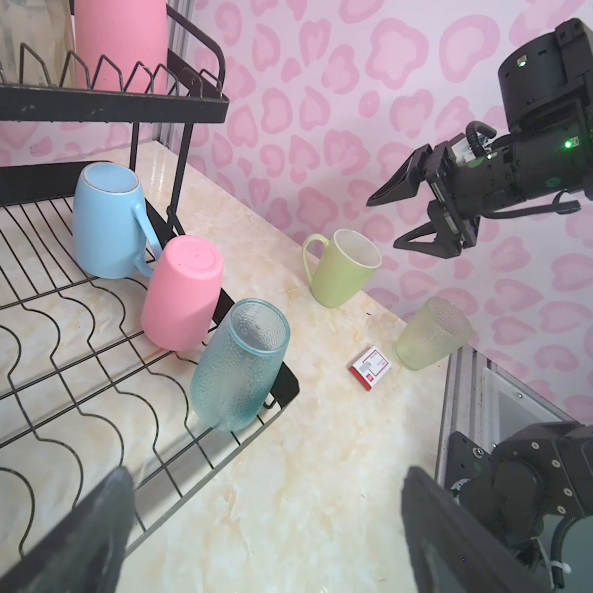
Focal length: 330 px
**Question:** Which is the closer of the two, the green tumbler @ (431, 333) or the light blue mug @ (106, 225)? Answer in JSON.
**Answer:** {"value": "light blue mug"}

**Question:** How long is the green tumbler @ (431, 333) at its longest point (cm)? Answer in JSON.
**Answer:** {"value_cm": 11.5}

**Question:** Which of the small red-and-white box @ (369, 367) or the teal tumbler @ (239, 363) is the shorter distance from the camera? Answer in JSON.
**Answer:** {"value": "teal tumbler"}

